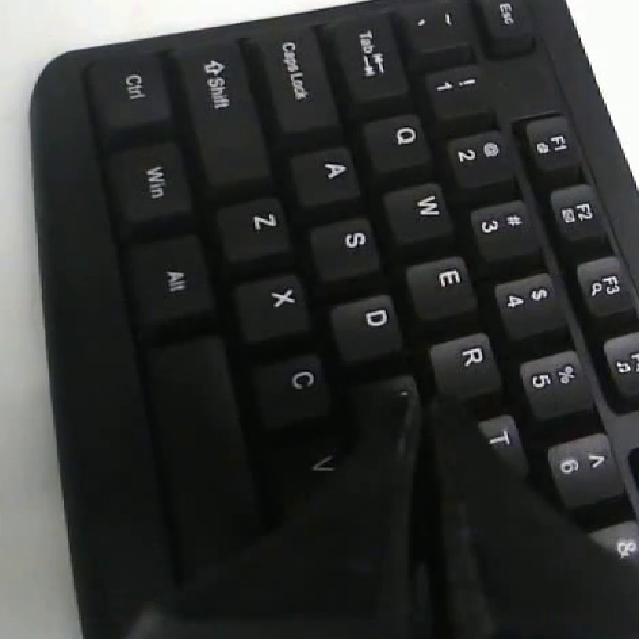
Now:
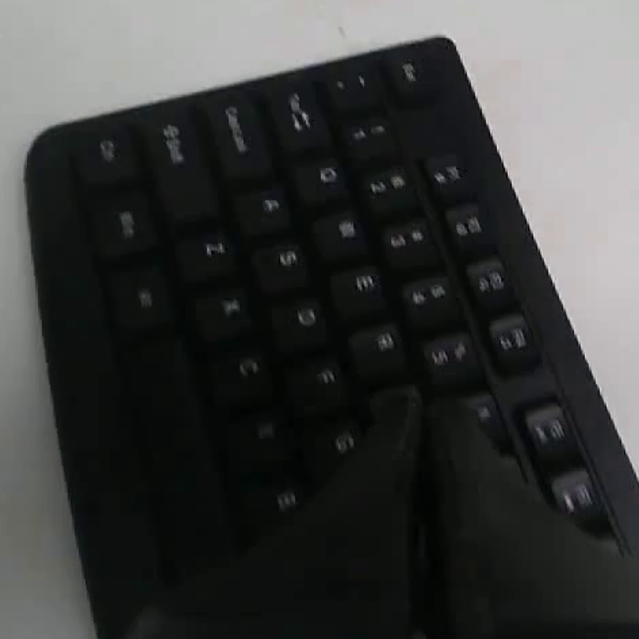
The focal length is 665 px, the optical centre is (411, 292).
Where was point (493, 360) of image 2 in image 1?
[606, 389]
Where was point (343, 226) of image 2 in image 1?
[422, 203]
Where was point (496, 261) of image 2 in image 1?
[612, 262]
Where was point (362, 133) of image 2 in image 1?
[447, 85]
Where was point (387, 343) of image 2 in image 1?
[476, 359]
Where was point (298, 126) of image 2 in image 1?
[370, 71]
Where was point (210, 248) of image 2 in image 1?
[259, 220]
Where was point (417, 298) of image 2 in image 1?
[514, 303]
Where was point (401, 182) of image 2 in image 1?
[494, 150]
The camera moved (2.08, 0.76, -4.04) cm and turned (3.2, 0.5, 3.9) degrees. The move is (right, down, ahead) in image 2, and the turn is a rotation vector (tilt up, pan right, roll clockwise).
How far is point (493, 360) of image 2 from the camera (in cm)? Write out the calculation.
In image 1: (606, 389)
Lens distortion: small
Corrected for the turn = (606, 389) rotated by (-3.2, -0.5, -3.9) degrees = (609, 414)
Disparity in x = 609 - 493 = 116 px
Pixels from centre = 609 - 411 = 198 px
Depth = (focal length * move right - pixels from centre * move ahead) / disparity = (665 * 2.08 - 198 * (-4.04)) / 116 = (1383.2 - (-799.92)) / 116 = 2183.12 / 116 = 18.8 cm
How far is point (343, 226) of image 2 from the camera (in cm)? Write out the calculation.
In image 1: (422, 203)
Lens distortion: small
Corrected for the turn = (422, 203) rotated by (-3.2, -0.5, -3.9) degrees = (411, 240)
Disparity in x = 411 - 343 = 68 px
Pixels from centre = 411 - 411 = 0 px
Depth = (focal length * move right - pixels from centre * move ahead) / disparity = (665 * 2.08 - 0 * (-4.04)) / 68 = (1383.2 - 0) / 68 = 1383.2 / 68 = 20.3 cm
